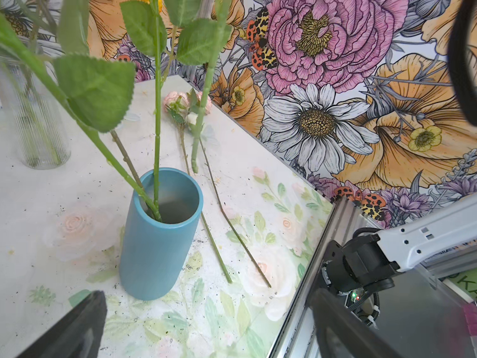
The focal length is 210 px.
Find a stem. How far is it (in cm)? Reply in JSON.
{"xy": [202, 142], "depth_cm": 62.3}
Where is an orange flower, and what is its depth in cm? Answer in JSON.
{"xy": [237, 96], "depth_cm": 80.1}
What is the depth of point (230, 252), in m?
0.45
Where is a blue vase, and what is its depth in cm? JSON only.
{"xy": [157, 242], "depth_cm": 21.0}
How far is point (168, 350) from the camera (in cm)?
31.5
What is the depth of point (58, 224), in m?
0.37
